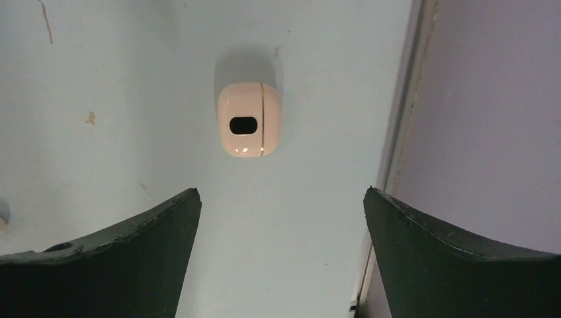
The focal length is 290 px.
- Are you pointing at the closed off-white charging case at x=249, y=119 closely enough that the miss is under 4 cm?
- Yes.
- Compute the distance along the gripper's forward axis from the finger tips to the closed off-white charging case. Give it in centimeters.
- 6.2 cm.
